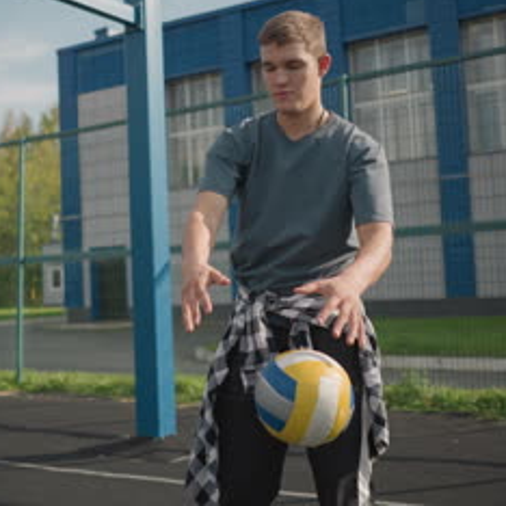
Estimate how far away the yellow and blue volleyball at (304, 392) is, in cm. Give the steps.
Endpoints: (254, 398), (354, 398)
Real size: about 28.9 cm
Apparent size = 354 - 254 = 100 px
Focal length: about 750 px
Distance = focal length * real size / apparent size = 750 * 28.9 / 100 = 216.8 cm
